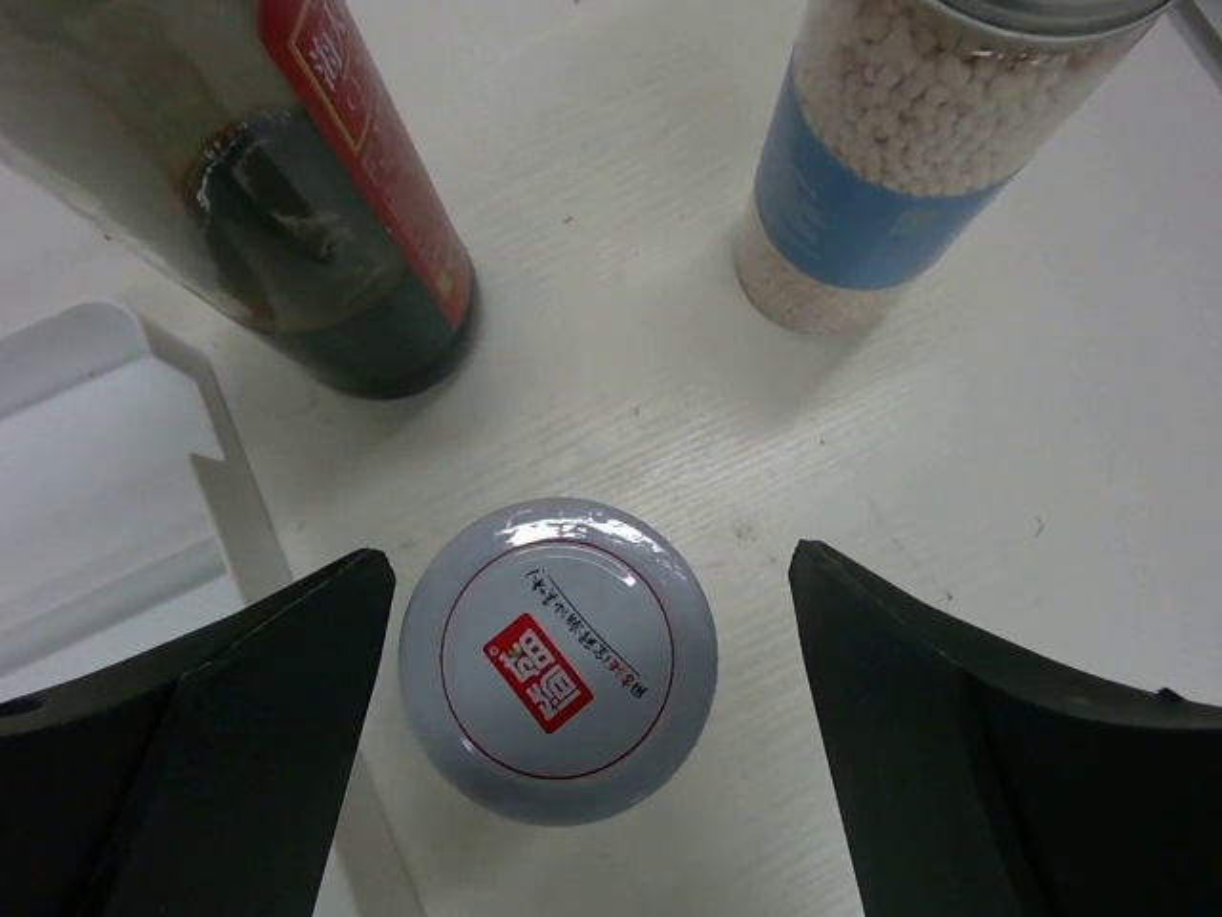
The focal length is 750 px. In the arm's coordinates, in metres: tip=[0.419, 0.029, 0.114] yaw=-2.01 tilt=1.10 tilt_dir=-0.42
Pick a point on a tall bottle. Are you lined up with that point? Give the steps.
Tall bottle: at (231, 138)
Going straight down, the gripper lands at: (589, 562)
Gap right in the image: about -0.056 m
Gap up in the image: about 0.067 m
Image right, in the arm's axes = (cos(yaw), sin(yaw)) = (cos(-2.01), sin(-2.01)) = (-0.425, -0.905)
Image up, in the arm's axes = (-sin(yaw), cos(yaw)) = (0.905, -0.425)
Move = gap right * image right + gap up * image up = -0.056 * (-0.425, -0.905) + 0.067 * (0.905, -0.425) = (0.084, 0.022) m
Target = tip + move = (0.419, 0.029) + (0.084, 0.022) = (0.503, 0.051) m
Length of the move = sqrt(0.084^2 + 0.022^2) = 0.087 m
Lined up (within 0.02 m)? 0.087 >= 0.02, so no
